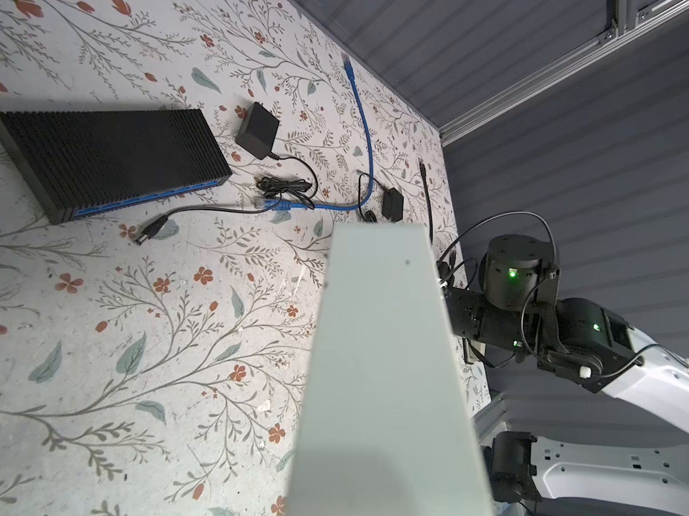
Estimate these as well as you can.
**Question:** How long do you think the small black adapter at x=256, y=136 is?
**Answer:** 5.5 centimetres

